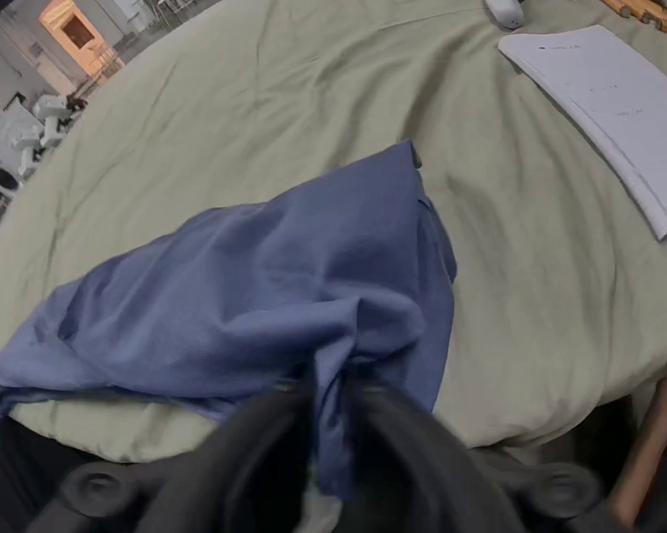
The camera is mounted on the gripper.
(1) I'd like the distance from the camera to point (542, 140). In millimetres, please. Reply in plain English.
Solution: Looking through the camera, point (542, 140) is about 165 mm away.
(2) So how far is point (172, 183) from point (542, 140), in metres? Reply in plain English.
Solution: The real-world distance between point (172, 183) and point (542, 140) is approximately 0.327 m.
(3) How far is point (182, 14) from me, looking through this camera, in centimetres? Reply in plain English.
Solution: The estimated depth of point (182, 14) from the camera is 344.7 cm.
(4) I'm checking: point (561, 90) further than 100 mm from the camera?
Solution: Yes.
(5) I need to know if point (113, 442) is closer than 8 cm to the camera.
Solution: No.
